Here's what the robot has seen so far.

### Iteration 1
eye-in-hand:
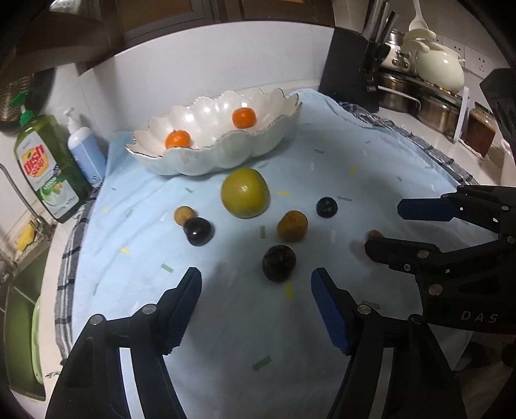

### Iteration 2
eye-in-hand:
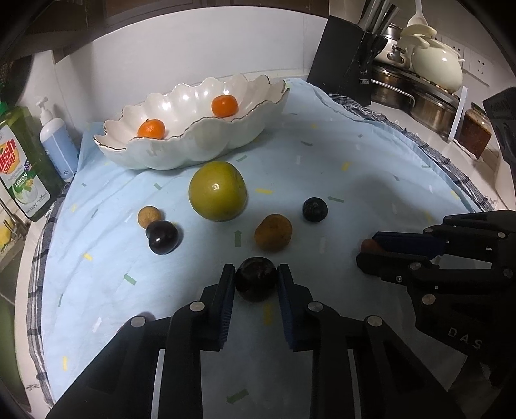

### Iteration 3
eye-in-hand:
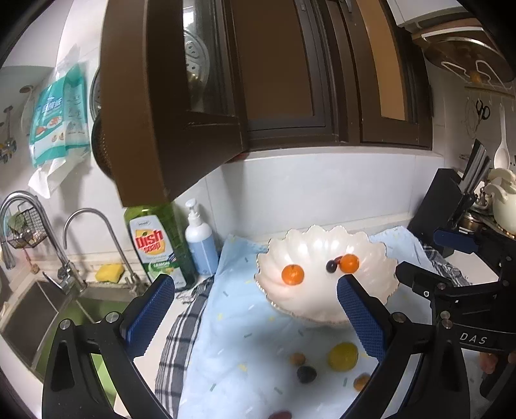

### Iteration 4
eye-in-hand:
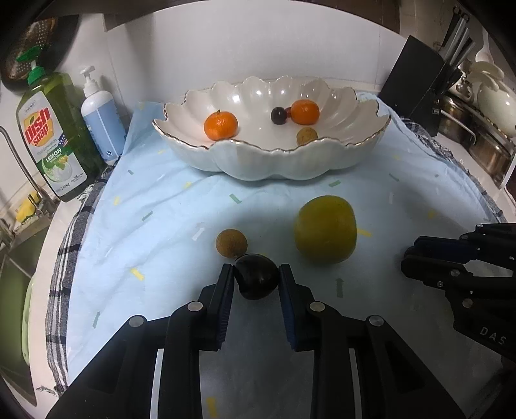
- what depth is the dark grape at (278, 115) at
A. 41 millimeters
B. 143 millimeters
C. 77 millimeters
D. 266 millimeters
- D
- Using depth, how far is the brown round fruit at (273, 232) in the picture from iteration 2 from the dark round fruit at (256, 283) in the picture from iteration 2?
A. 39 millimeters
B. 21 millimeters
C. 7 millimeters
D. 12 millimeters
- A
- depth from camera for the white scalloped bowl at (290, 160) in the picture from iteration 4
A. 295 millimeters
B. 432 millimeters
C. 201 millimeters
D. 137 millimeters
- D
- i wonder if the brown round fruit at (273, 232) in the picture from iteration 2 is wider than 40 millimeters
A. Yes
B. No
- B
